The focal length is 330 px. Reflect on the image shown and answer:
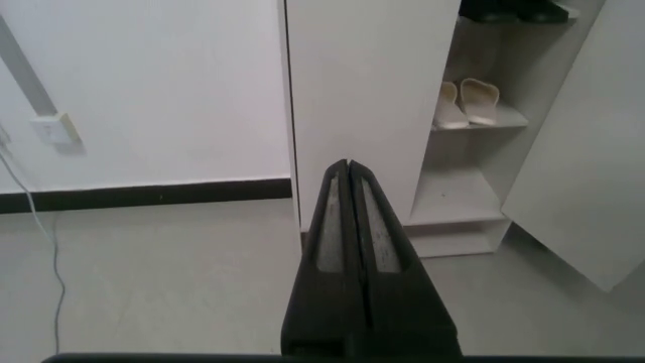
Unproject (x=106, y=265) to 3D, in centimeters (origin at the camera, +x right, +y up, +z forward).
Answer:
(-53.5, -20.0, 81.5)

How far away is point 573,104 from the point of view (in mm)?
547

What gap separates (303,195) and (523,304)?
22.20 inches

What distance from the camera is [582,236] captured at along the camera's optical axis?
1.968ft

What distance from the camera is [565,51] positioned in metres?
0.559

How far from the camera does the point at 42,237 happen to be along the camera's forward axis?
87.6cm

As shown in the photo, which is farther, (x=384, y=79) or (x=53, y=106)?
(x=53, y=106)

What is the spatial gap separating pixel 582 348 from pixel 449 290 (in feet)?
0.890

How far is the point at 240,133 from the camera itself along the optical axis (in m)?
0.836

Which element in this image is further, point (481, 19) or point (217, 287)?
point (217, 287)

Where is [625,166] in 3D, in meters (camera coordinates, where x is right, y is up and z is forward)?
(0.470, 0.028, 0.509)

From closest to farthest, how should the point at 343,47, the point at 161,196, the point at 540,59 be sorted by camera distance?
the point at 343,47 < the point at 540,59 < the point at 161,196

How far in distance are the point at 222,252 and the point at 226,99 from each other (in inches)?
14.90

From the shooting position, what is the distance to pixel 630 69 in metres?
0.472

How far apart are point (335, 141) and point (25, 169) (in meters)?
0.846

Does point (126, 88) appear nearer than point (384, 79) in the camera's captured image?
No

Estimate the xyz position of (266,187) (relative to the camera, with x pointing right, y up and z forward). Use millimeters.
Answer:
(-157, -6, 939)

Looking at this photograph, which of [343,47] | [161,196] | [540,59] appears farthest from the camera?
[161,196]

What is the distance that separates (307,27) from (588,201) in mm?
554

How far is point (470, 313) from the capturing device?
72.7 centimetres

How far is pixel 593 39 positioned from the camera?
19.71 inches

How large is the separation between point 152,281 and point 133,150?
1.090 feet

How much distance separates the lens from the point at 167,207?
0.941 meters
